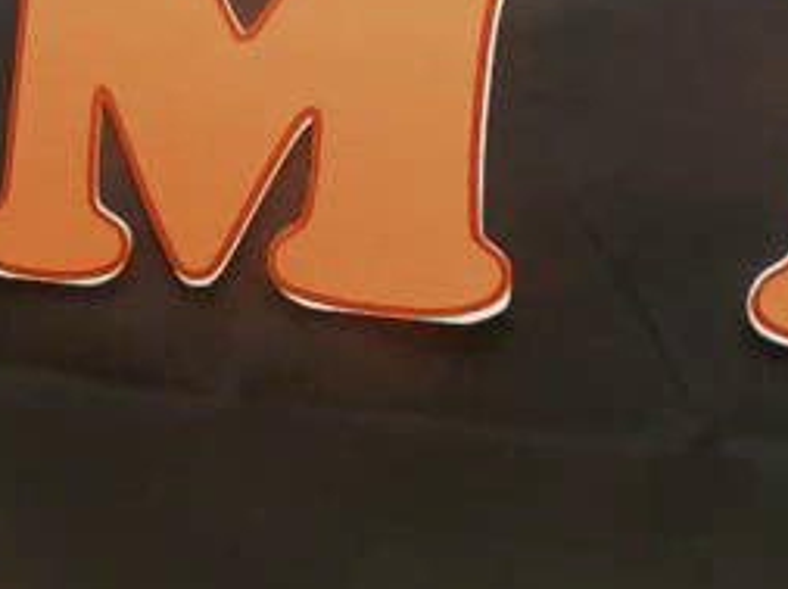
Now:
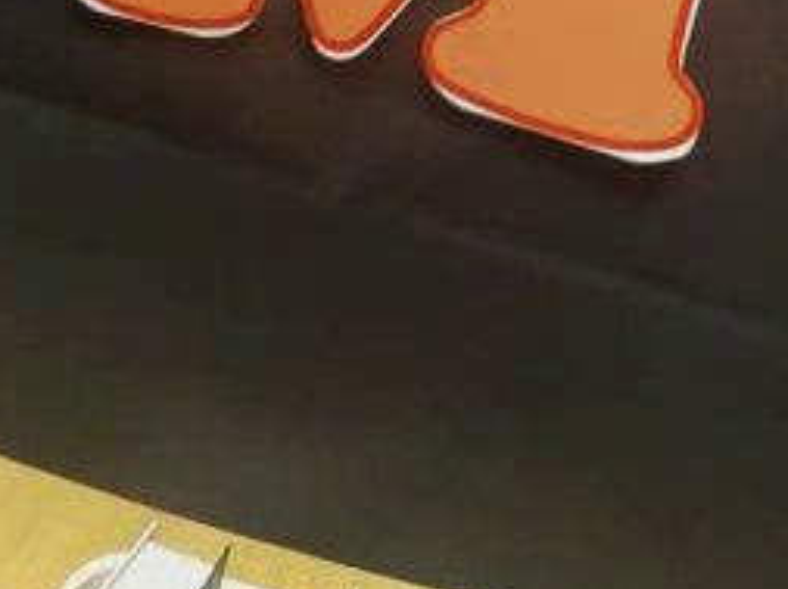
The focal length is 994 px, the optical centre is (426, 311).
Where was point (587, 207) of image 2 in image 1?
[438, 370]
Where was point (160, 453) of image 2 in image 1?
out of view
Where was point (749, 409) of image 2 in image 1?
[634, 512]
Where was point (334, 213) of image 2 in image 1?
[230, 411]
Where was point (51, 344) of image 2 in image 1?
[21, 561]
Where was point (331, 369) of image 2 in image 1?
[263, 545]
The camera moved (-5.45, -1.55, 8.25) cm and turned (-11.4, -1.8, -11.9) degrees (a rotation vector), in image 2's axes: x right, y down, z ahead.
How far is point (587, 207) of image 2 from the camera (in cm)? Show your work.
In image 1: (438, 370)
Lens distortion: too large to triangulate
Depth by eye ≈ 51.6 cm
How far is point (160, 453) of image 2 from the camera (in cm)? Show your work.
In image 1: out of view, so can't triangulate
Depth by eye ≈ 65.7 cm
